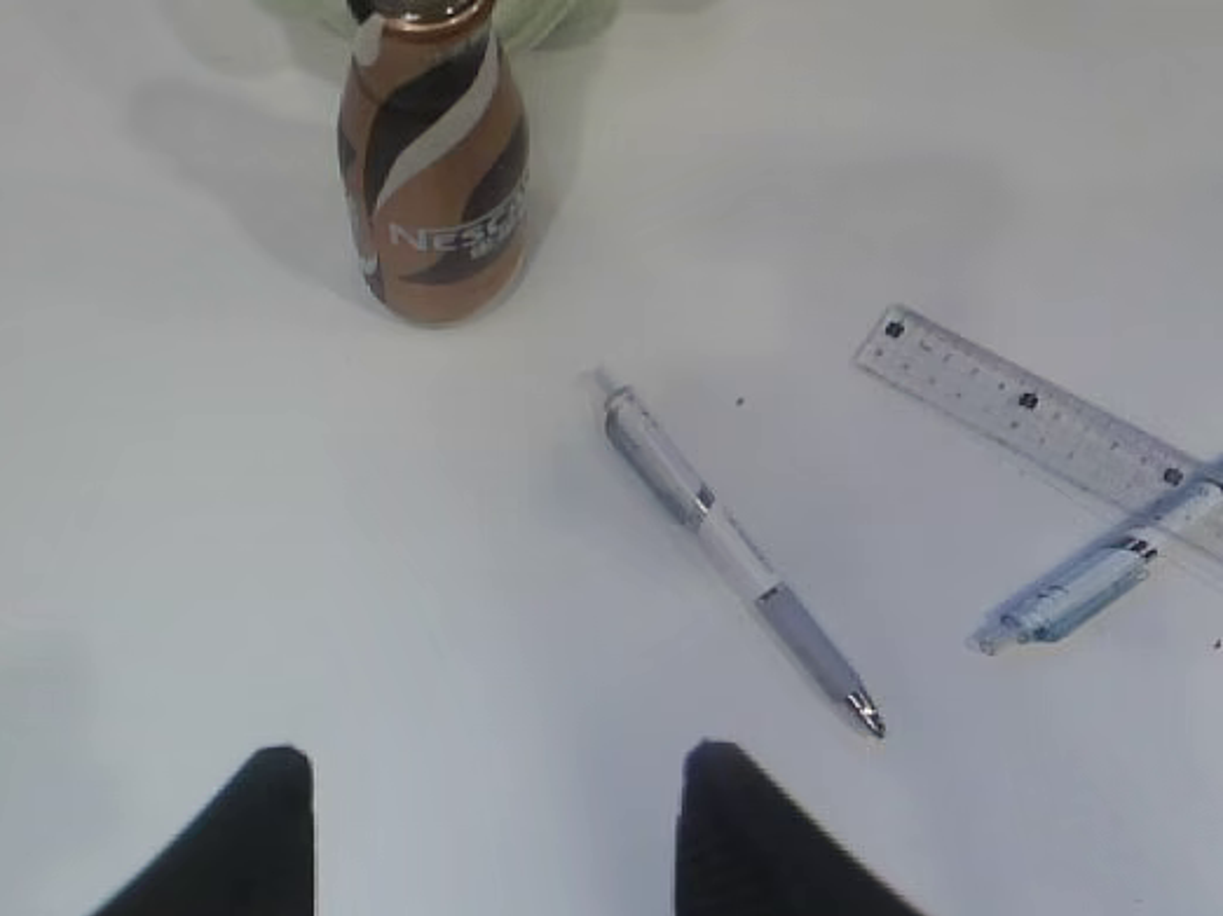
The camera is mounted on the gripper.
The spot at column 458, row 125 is 103 millimeters above the work surface.
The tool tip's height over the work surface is 241 millimeters.
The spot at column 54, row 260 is 0 millimeters above the work surface.
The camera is 366 millimeters above the work surface.
